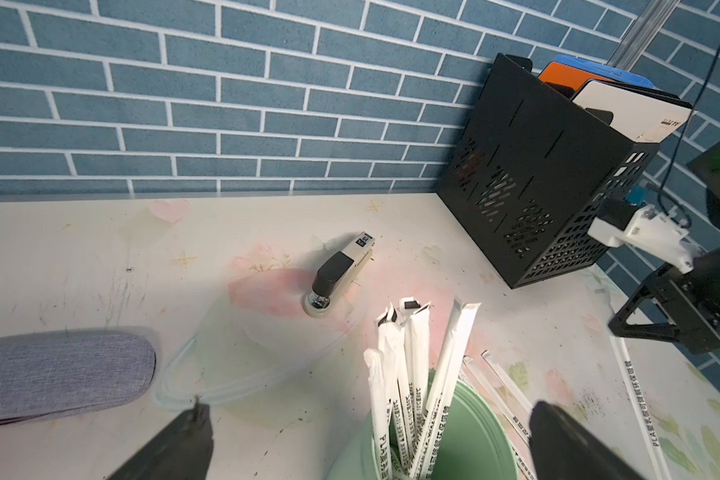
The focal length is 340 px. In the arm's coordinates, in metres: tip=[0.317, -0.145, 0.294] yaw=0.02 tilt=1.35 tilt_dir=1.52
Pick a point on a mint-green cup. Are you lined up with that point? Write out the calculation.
Mint-green cup: at (476, 470)
Going straight down, the gripper lands: below the picture
Gap right in the picture ~ 0.126 m
Gap up in the picture ~ 0.035 m
Picture right, in the arm's axes = (cos(yaw), sin(yaw)) = (cos(0.02), sin(0.02)) = (1.000, 0.020)
Picture up, in the arm's axes = (-sin(yaw), cos(yaw)) = (-0.020, 1.000)
Move = gap right * picture right + gap up * picture up = 0.126 * (1.000, 0.020) + 0.035 * (-0.020, 1.000) = (0.125, 0.038) m
Target = tip + move = (0.317, -0.145) + (0.125, 0.038) = (0.442, -0.107) m
Distance to move = sqrt(0.125**2 + 0.038**2) = 0.131 m
Lined up (within 0.02 m)? 0.131 >= 0.02, so no
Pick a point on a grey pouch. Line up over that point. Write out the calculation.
Grey pouch: at (27, 378)
Going straight down, the gripper lands: below the picture
Gap right in the picture ~ -0.224 m
Gap up in the picture ~ 0.100 m
Picture right, in the arm's axes = (cos(yaw), sin(yaw)) = (cos(0.02), sin(0.02)) = (1.000, 0.020)
Picture up, in the arm's axes = (-sin(yaw), cos(yaw)) = (-0.020, 1.000)
Move = gap right * picture right + gap up * picture up = -0.224 * (1.000, 0.020) + 0.100 * (-0.020, 1.000) = (-0.226, 0.096) m
Target = tip + move = (0.317, -0.145) + (-0.226, 0.096) = (0.091, -0.049) m
Distance to move = sqrt((-0.226)**2 + 0.096**2) = 0.246 m
Lined up before moving (within 0.02 m)? 0.246 >= 0.02, so no
